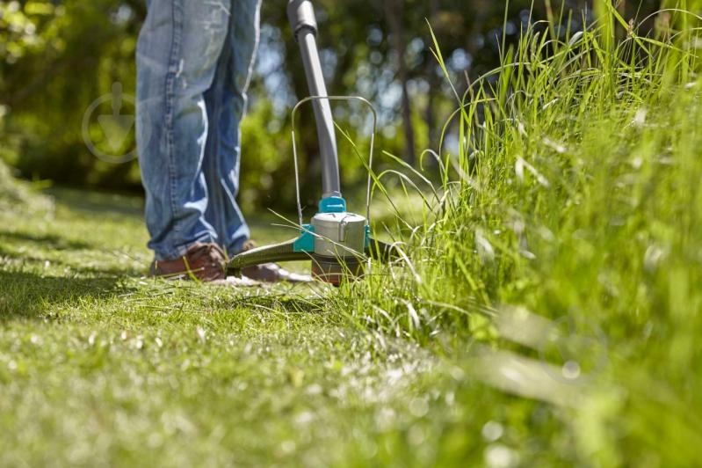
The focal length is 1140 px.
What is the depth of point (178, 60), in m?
2.191
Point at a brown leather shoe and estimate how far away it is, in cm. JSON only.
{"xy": [194, 264], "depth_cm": 215.7}
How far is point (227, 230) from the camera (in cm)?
239.8
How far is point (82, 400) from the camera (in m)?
1.380
